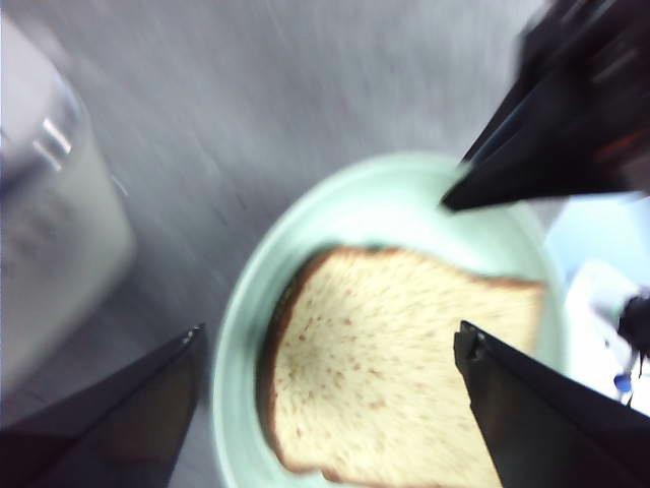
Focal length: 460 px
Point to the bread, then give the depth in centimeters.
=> (x=396, y=367), 21.8 cm
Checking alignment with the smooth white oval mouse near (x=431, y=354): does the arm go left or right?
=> Smooth white oval mouse not visible.
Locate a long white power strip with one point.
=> No long white power strip in view.
